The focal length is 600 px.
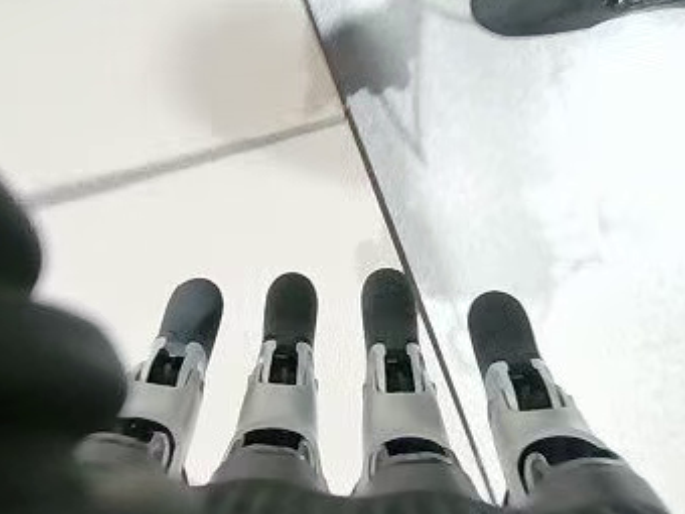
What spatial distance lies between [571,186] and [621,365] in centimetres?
17.5

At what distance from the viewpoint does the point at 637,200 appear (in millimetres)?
529

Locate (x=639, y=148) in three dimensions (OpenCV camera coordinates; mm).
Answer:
(237, -86, 517)

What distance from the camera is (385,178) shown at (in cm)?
58.1

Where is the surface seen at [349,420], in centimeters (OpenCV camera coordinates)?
(0.4, 10.3, 37.5)

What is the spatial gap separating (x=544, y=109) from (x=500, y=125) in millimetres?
36

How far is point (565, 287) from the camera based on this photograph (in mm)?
567

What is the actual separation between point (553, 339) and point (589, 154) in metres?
0.173

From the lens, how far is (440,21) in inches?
21.02

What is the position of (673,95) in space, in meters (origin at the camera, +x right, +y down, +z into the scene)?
(0.253, -0.123, 0.499)

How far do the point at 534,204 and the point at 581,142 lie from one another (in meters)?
0.062

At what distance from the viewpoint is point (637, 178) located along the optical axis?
524 millimetres

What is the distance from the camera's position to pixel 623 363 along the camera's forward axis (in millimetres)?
572

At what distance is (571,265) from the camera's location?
561 millimetres

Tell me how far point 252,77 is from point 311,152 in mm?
72

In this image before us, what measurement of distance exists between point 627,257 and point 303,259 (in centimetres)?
31.5

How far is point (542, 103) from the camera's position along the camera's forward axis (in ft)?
1.736

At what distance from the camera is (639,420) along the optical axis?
0.583m
